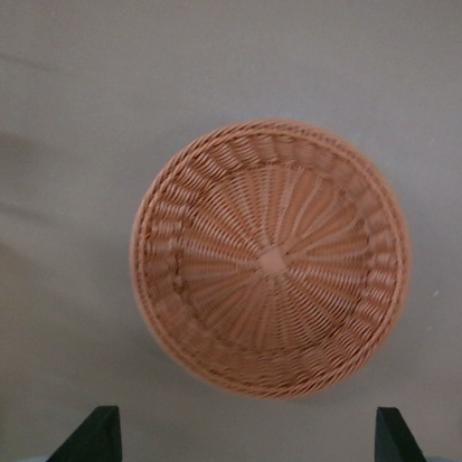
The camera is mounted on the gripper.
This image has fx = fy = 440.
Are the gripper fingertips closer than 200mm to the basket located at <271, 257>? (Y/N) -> N
